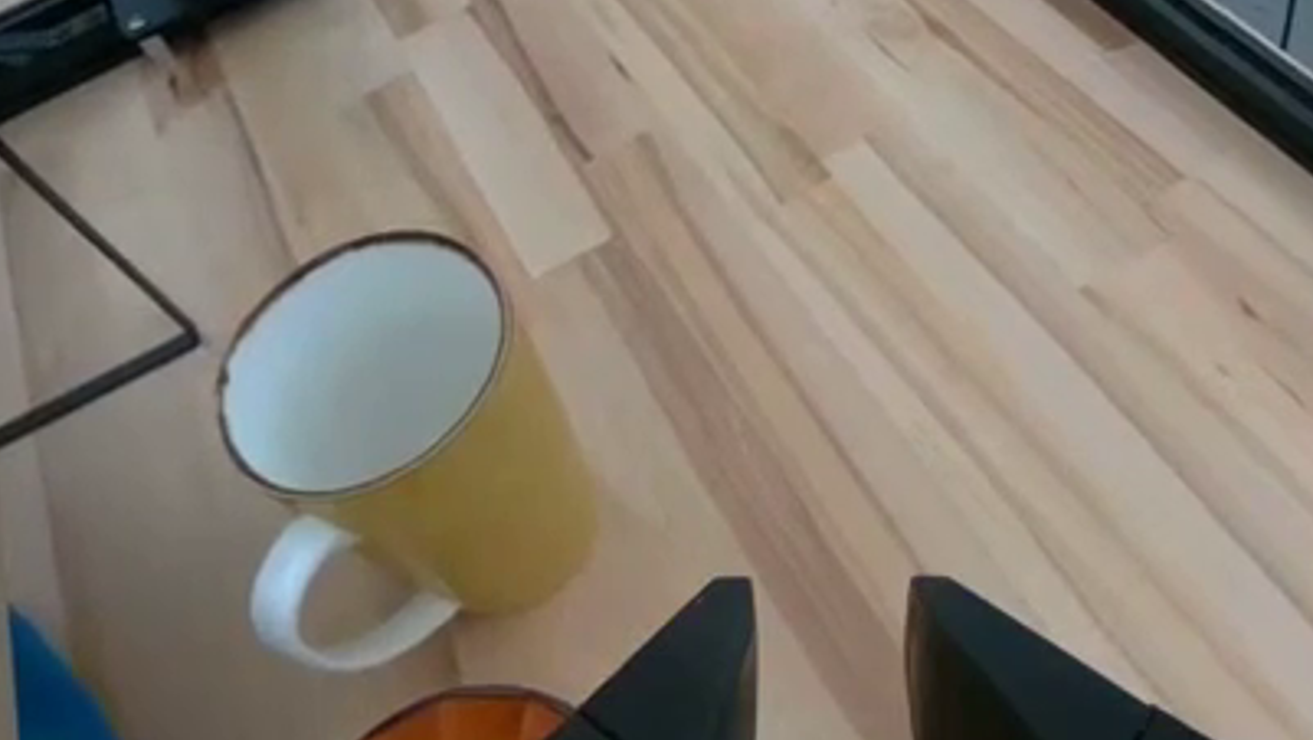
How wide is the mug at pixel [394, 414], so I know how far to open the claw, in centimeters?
9 centimeters
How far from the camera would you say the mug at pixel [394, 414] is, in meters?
0.32 meters
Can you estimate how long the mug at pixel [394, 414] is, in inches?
5 inches
